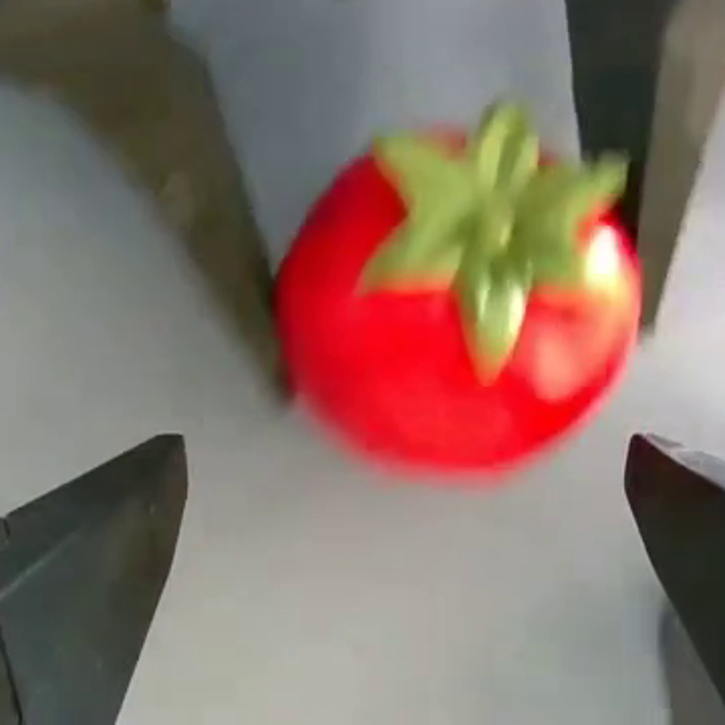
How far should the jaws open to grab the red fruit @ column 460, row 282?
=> 6.3 cm
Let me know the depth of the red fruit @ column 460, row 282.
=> 10.3 cm
